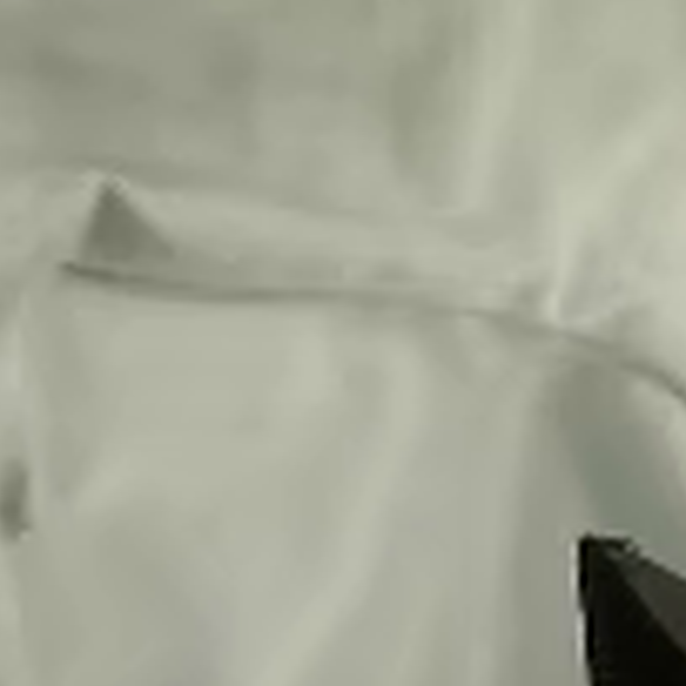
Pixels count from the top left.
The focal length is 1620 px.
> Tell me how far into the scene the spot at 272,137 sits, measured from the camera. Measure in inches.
approx. 6.7 inches
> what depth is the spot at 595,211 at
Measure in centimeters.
approx. 21.6 centimeters
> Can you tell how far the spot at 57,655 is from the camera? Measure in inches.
approx. 7.4 inches
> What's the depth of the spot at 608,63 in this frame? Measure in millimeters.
approx. 202 millimeters
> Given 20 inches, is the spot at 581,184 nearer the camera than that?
yes
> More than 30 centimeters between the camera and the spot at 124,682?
no
